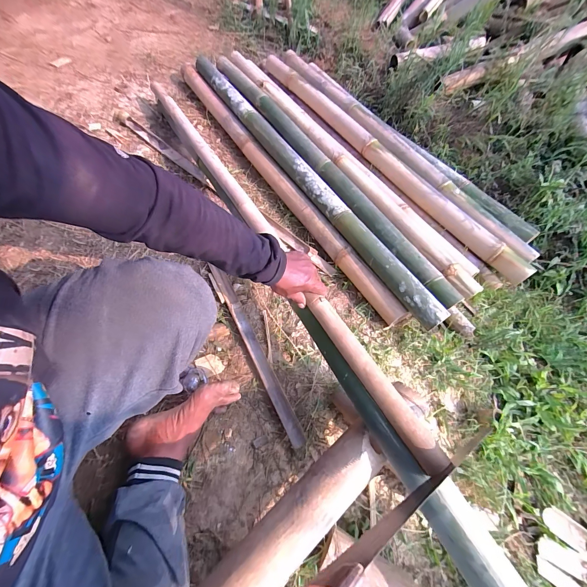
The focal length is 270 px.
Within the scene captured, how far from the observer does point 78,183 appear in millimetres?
231

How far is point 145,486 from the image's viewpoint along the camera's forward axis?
16.65 inches

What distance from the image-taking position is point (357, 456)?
1.517ft

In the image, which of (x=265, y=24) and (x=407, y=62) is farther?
(x=265, y=24)

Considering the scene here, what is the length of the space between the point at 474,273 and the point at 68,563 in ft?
3.496

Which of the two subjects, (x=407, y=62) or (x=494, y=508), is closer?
(x=494, y=508)

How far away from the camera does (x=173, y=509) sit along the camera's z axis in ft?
1.398

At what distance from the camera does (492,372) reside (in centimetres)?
74.4

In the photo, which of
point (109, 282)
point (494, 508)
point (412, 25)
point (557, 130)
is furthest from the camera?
point (412, 25)

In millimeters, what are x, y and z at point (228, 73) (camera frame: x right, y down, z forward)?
(-314, -1063, 1326)

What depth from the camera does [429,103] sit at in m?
1.302

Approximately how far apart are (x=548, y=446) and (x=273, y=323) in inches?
28.86

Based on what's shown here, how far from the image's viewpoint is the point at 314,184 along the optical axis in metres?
0.888

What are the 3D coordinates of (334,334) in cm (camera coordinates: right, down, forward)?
(7.8, 7.7, 52.2)

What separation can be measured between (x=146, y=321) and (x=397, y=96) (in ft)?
5.560

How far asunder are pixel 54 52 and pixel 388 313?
6.676 ft

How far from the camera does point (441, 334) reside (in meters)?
0.793

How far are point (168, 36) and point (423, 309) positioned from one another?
227.4cm

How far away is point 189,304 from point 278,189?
0.798 meters

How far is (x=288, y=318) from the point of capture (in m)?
0.755

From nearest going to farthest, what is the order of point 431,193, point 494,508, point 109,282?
1. point 109,282
2. point 494,508
3. point 431,193

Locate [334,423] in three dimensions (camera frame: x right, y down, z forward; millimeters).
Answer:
(92, 294, 621)

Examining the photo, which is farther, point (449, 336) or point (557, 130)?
point (557, 130)
